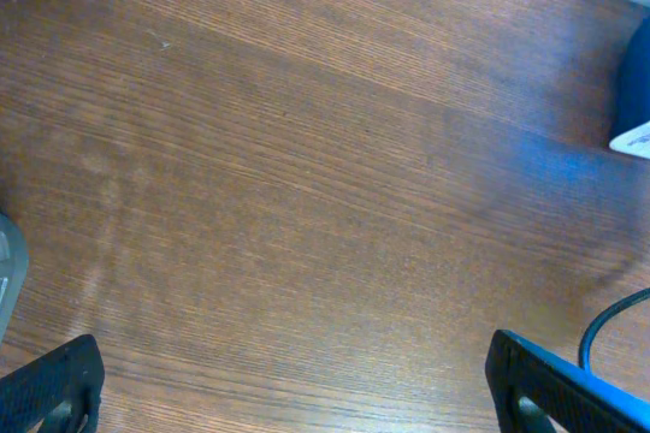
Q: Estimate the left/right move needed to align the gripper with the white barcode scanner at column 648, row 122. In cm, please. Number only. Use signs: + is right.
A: 26.8
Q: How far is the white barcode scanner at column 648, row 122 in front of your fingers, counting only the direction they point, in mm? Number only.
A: 227
